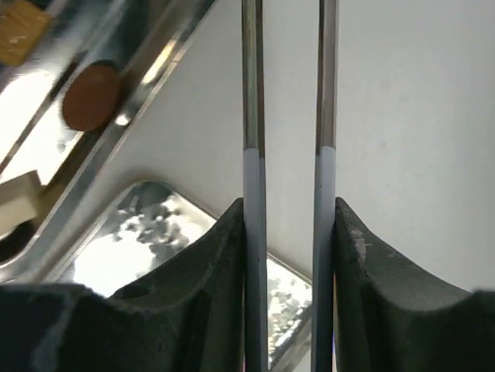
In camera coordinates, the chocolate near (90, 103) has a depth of 0.222 meters.
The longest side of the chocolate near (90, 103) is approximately 0.038 meters.
